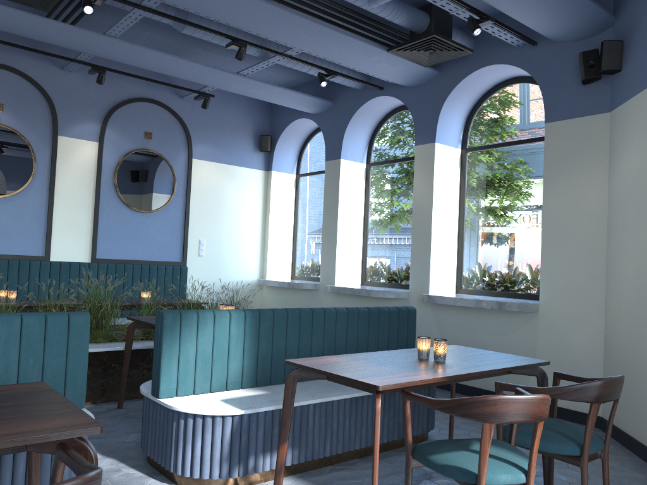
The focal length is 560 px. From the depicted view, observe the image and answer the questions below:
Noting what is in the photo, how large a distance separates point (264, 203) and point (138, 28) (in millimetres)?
3178

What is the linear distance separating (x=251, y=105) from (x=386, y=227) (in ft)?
9.68

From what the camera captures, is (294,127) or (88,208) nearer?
(88,208)

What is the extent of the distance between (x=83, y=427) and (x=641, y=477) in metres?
3.50

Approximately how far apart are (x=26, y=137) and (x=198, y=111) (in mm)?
2310

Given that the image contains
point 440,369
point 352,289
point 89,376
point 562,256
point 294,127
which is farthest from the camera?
point 294,127

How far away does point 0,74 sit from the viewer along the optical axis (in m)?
6.43

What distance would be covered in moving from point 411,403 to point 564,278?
204cm

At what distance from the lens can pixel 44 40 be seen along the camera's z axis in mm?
5623

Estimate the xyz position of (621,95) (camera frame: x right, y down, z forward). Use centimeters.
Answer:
(244, -120, 458)

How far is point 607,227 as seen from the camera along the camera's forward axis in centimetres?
474

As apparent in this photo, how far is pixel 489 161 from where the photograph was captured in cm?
627

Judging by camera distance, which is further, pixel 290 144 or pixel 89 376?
pixel 290 144

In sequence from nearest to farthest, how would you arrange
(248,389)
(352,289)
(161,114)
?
(248,389), (352,289), (161,114)

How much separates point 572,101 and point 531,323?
206 cm

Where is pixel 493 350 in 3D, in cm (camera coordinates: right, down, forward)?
(167, 106, 552)

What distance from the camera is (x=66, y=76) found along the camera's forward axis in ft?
22.6

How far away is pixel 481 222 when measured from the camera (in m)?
6.30

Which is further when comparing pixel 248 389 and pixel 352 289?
pixel 352 289

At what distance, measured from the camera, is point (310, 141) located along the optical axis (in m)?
8.82

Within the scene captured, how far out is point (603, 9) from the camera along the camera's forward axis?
4.59 metres

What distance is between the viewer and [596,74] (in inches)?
188

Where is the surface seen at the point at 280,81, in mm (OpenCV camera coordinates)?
(-630, -2351, 8161)
